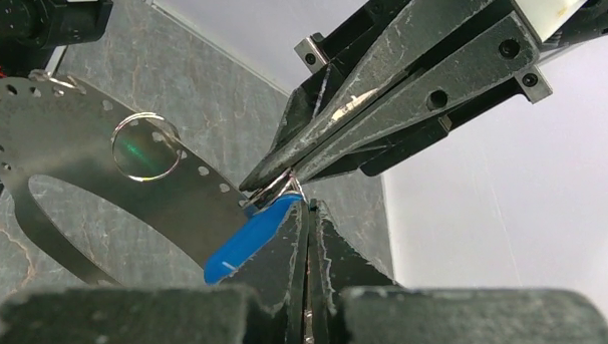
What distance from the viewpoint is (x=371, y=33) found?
7.48 inches

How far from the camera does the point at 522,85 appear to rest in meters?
0.180

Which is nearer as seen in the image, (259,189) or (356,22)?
(259,189)

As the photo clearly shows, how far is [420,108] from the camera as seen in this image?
168mm

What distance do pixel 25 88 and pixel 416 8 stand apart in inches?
5.56

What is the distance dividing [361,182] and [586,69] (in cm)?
49.7

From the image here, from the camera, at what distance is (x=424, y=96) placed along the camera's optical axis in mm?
167

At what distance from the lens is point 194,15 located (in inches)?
30.58

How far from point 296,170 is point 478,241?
774mm

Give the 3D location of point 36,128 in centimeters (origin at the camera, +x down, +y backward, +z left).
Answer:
(-1.5, -15.0, 9.2)

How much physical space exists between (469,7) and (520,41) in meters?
0.023

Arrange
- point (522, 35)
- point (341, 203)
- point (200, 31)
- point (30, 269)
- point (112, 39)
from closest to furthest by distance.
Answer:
point (522, 35), point (30, 269), point (112, 39), point (200, 31), point (341, 203)

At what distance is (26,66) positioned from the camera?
48.5 cm

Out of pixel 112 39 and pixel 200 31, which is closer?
pixel 112 39

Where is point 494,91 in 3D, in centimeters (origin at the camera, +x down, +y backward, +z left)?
(-3.6, -19.0, -8.5)

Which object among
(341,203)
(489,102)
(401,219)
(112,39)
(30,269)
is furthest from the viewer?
(401,219)

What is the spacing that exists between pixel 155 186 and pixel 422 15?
0.118 metres

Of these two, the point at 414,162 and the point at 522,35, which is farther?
the point at 414,162

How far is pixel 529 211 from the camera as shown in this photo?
0.794 metres

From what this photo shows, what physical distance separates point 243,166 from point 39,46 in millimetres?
350

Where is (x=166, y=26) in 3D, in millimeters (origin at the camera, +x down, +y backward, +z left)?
(-240, -713, 227)

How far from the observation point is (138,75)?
629 millimetres

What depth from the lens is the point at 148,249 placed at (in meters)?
0.534
